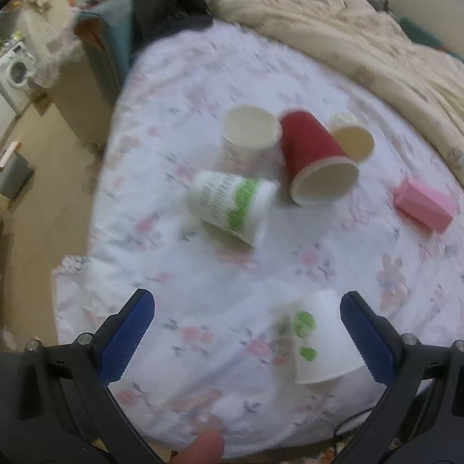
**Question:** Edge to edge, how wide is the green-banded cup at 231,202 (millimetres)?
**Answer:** 58 mm

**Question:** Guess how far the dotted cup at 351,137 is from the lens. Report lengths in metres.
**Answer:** 0.268 m

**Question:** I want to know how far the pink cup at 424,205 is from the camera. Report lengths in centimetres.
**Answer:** 24.8 cm

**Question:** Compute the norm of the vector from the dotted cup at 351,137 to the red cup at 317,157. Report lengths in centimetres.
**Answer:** 10.6 cm

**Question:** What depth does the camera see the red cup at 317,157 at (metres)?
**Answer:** 0.214 m

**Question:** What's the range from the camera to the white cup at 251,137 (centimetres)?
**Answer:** 22.5 cm

